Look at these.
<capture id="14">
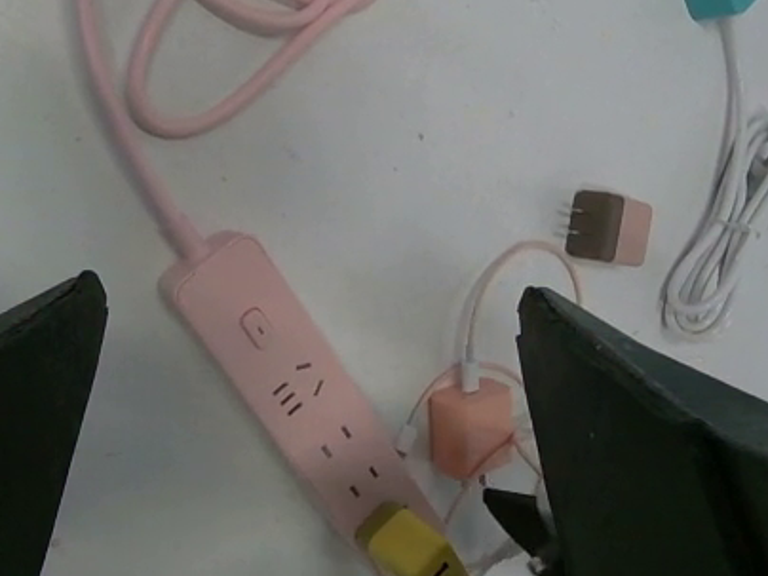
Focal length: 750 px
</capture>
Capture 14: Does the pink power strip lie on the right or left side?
Left

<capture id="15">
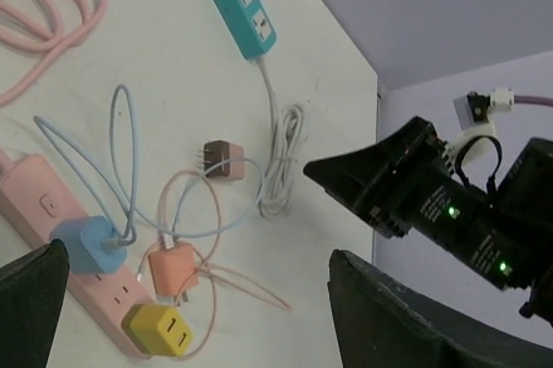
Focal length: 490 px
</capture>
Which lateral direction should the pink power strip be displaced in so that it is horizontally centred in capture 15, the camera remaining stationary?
Right

